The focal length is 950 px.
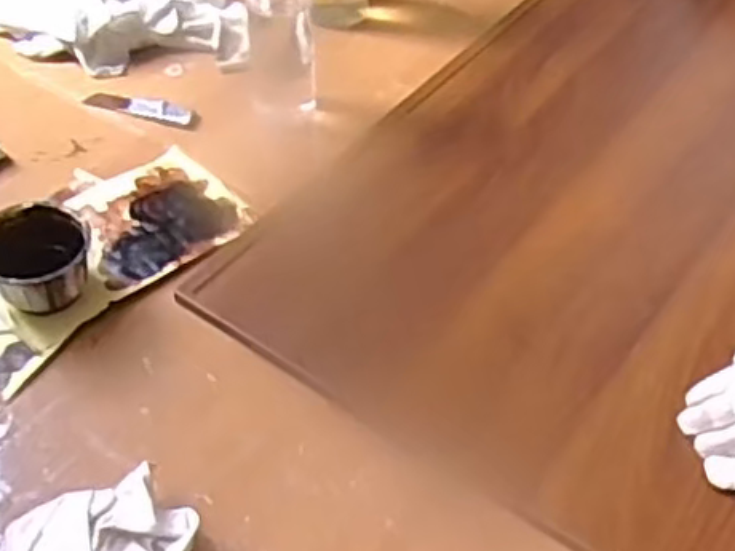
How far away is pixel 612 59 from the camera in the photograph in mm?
979

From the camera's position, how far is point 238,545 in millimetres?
599

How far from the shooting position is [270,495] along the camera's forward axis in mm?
627

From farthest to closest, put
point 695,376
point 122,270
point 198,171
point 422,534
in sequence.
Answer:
point 198,171, point 122,270, point 695,376, point 422,534

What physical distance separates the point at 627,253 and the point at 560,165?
0.119m

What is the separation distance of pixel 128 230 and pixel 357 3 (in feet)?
1.342

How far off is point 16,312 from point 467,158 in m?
0.398

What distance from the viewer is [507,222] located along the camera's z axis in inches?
31.26

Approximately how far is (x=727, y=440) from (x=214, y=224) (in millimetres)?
435

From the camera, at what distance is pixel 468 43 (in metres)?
0.988

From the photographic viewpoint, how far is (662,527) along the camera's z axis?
1.971 feet

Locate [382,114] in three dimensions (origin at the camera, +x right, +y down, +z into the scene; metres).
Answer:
(0.014, -0.152, 0.909)

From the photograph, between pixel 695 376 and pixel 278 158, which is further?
pixel 278 158

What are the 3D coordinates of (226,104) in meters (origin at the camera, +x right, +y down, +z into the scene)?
(-0.135, -0.163, 0.922)

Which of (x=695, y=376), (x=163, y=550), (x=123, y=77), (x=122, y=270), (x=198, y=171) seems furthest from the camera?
(x=123, y=77)

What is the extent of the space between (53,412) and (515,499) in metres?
0.327

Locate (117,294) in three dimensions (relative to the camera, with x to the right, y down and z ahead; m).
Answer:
(-0.194, 0.015, 0.737)

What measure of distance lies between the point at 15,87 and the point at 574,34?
0.562 m

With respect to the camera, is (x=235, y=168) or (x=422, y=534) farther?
(x=235, y=168)

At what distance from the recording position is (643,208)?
0.827 m

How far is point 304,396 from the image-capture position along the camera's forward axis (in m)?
0.677

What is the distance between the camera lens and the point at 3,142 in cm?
86.6
